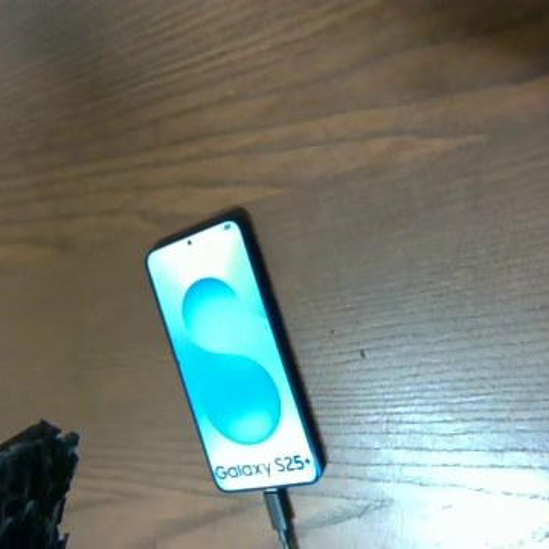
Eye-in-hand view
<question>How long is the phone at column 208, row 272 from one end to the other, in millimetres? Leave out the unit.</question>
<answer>160</answer>
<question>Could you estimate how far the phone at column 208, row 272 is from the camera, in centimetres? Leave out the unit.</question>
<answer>29.0</answer>
